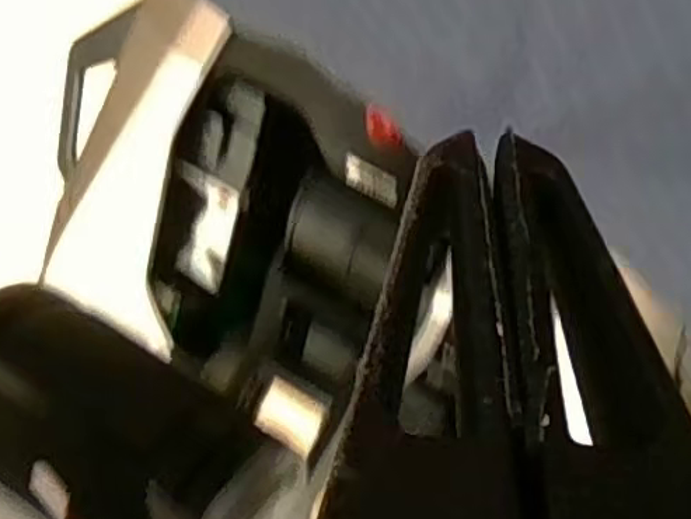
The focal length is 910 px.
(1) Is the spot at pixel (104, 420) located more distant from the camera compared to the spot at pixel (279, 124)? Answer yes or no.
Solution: No
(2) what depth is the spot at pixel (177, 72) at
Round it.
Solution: About 70 cm
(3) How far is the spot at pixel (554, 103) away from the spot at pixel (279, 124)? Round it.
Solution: About 53 cm
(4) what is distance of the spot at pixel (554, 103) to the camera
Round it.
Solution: About 20 cm
